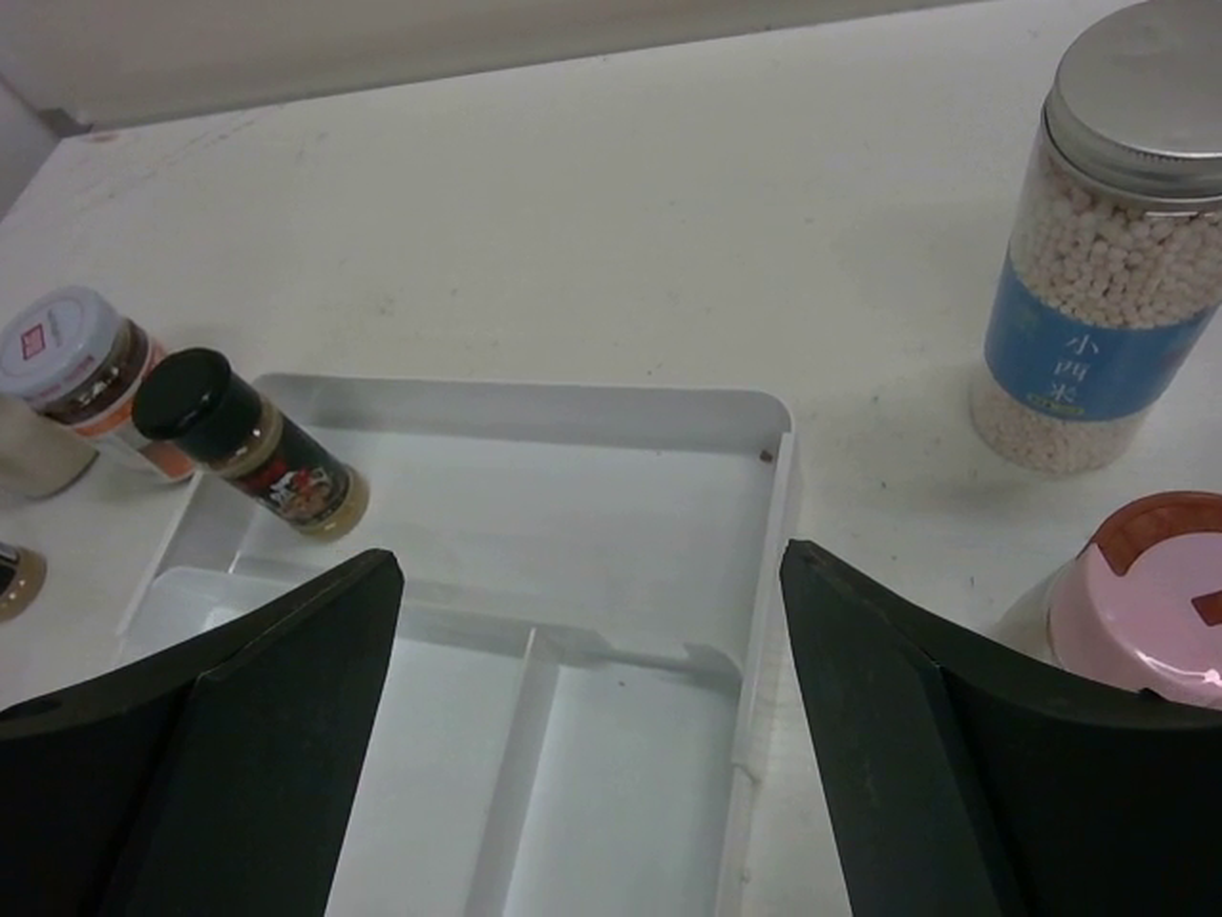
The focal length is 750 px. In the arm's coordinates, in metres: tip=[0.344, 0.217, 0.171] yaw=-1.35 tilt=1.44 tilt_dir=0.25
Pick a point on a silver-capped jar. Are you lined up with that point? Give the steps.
Silver-capped jar: at (1110, 291)
Going straight down, the gripper lands at: (717, 729)
Offset right in the picture ~ 0.132 m
Offset up in the picture ~ 0.079 m
Picture right, in the arm's axes = (cos(yaw), sin(yaw)) = (cos(-1.35), sin(-1.35)) = (0.219, -0.976)
Picture up, in the arm's axes = (-sin(yaw), cos(yaw)) = (0.976, 0.219)
Move = offset right * picture right + offset up * picture up = 0.132 * (0.219, -0.976) + 0.079 * (0.976, 0.219) = (0.106, -0.112) m
Target = tip + move = (0.344, 0.217) + (0.106, -0.112) = (0.450, 0.105) m
Distance to move = sqrt(0.106**2 + (-0.112)**2) = 0.154 m
Lined up (within 0.02 m)? 0.154 >= 0.02, so no
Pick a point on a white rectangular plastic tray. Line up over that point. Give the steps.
White rectangular plastic tray: at (583, 535)
Going straight down, the gripper lands at: (717, 729)
Offset right in the picture ~ -0.050 m
Offset up in the picture ~ 0.084 m
Picture right, in the arm's axes = (cos(yaw), sin(yaw)) = (cos(-1.35), sin(-1.35)) = (0.219, -0.976)
Picture up, in the arm's axes = (-sin(yaw), cos(yaw)) = (0.976, 0.219)
Move = offset right * picture right + offset up * picture up = -0.050 * (0.219, -0.976) + 0.084 * (0.976, 0.219) = (0.071, 0.067) m
Target = tip + move = (0.344, 0.217) + (0.071, 0.067) = (0.415, 0.284) m
Distance to move = sqrt(0.071**2 + 0.067**2) = 0.098 m
Lined up to begin with (within 0.02 m)? 0.098 >= 0.02, so no
